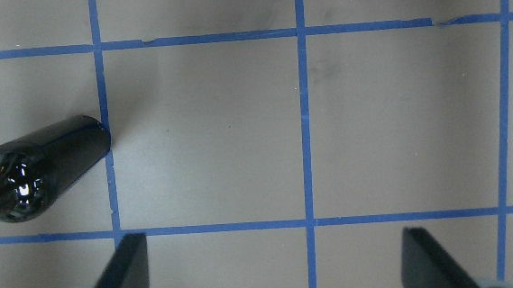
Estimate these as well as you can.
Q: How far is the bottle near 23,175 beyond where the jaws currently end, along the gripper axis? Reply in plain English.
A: Measured along the approach axis, the fingertips are short of the bottle near 23,175 by 19.0 cm.
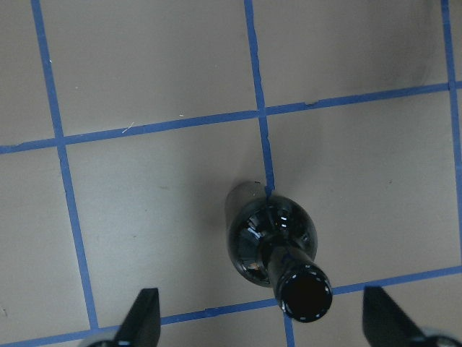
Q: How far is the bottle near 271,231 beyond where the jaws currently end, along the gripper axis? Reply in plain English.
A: Measured along the approach axis, the fingertips are short of the bottle near 271,231 by 8.1 cm.
